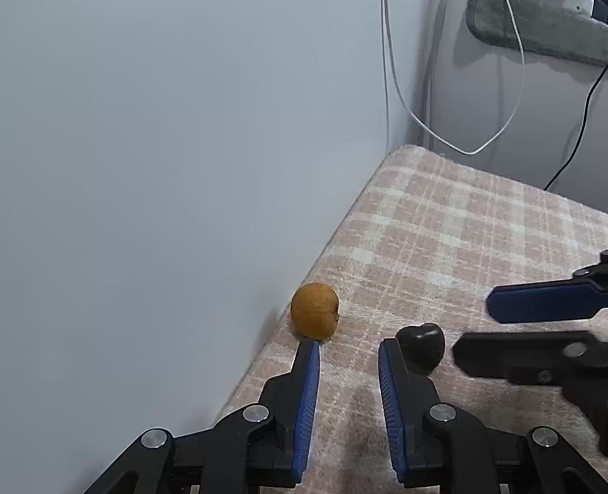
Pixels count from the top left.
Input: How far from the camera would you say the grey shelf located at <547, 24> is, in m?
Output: Looks like 0.271 m.
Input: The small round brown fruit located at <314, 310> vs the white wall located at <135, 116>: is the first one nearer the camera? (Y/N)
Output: N
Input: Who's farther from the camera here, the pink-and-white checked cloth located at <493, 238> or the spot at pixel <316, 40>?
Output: The farther one is the pink-and-white checked cloth located at <493, 238>.
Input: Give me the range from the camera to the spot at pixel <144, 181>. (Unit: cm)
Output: The camera is 8.2 cm from the spot at pixel <144, 181>.
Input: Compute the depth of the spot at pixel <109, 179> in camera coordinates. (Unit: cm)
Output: 7.1 cm.
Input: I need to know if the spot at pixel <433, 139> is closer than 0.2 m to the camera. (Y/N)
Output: N
